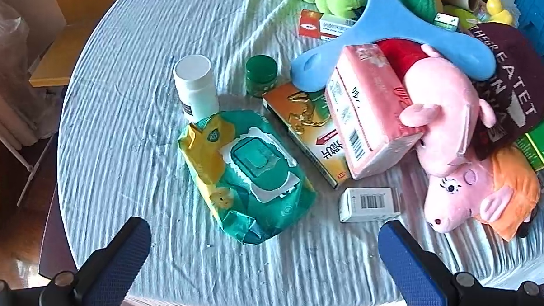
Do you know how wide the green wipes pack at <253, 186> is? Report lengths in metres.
0.099 metres

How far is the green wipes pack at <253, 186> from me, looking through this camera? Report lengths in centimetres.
26.8 centimetres

